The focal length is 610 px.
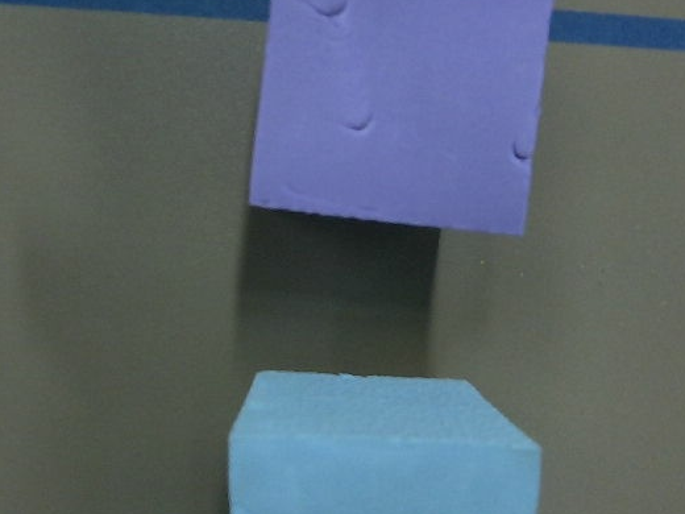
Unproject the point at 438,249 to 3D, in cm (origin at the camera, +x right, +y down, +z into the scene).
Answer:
(3.0, -0.2, 19.6)

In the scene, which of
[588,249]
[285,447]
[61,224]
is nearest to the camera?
[285,447]

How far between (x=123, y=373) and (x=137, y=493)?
0.039 meters

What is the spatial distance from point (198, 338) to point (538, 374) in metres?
0.111

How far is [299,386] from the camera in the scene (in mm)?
140

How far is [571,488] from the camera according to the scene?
21.0 centimetres

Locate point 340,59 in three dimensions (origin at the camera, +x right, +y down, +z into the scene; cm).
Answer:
(0.0, -4.1, 12.6)

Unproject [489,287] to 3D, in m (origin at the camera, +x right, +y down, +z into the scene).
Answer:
(0.047, 0.010, 0.199)

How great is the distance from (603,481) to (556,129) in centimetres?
11.9

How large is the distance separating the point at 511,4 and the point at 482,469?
0.094 m

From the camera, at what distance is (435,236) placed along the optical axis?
0.195 metres

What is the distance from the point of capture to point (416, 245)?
19.4cm

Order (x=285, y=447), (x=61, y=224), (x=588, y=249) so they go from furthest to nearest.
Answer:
1. (x=588, y=249)
2. (x=61, y=224)
3. (x=285, y=447)

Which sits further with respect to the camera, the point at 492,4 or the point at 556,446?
the point at 556,446

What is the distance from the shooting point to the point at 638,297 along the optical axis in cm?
20.7

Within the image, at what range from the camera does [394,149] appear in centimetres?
13.0

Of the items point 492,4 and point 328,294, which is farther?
point 328,294

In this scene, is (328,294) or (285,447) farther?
(328,294)

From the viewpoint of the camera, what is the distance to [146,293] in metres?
0.184

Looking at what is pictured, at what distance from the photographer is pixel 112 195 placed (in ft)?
0.589

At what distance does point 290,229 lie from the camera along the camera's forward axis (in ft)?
0.617

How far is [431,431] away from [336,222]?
3.48 inches

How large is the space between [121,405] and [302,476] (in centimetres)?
9.7
